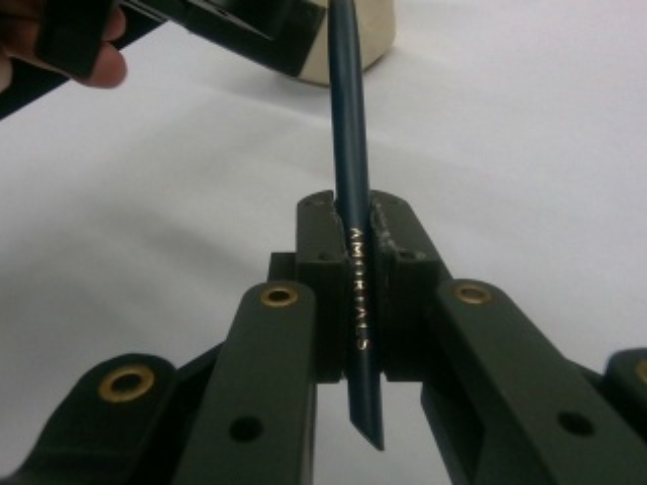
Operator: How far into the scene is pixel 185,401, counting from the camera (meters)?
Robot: 0.061m
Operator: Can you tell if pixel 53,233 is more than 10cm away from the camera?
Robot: Yes
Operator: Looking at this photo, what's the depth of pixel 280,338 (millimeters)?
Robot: 65mm
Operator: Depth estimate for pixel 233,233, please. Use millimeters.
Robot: 237mm
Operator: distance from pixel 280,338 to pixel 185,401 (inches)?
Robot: 0.6in
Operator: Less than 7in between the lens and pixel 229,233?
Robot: No
